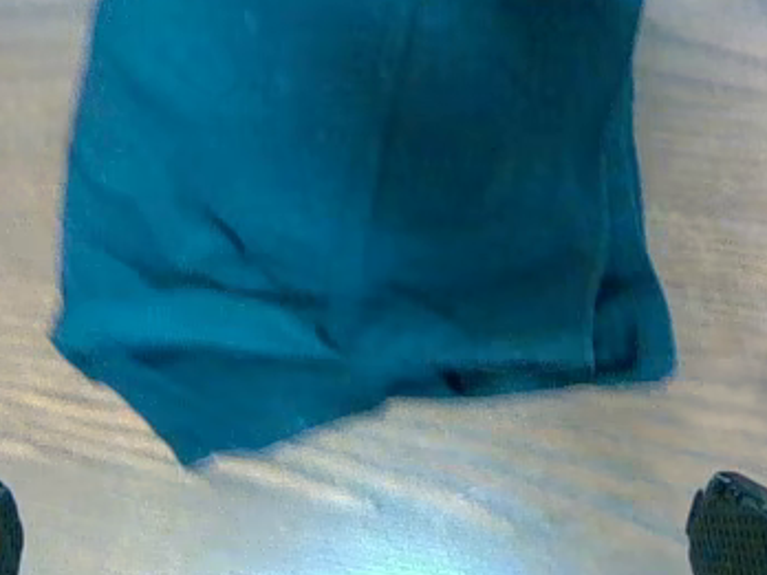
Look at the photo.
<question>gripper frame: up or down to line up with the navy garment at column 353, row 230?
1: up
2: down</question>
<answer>2</answer>
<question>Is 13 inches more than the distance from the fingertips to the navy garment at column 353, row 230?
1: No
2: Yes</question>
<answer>2</answer>
